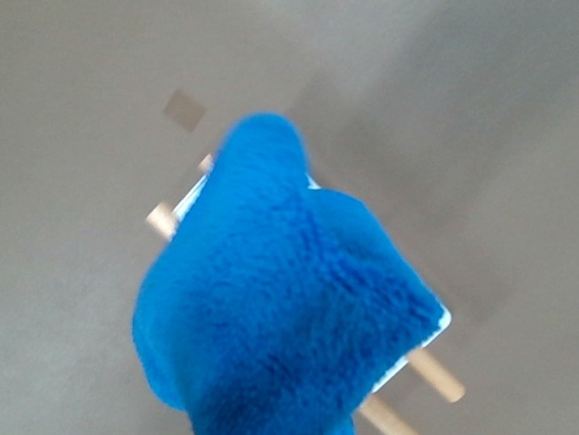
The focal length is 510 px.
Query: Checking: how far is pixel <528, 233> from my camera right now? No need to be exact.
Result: 0.43 meters
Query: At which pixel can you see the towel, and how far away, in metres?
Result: <275, 310>, 0.13 meters
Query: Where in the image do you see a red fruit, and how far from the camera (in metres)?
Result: There isn't a red fruit in this view.
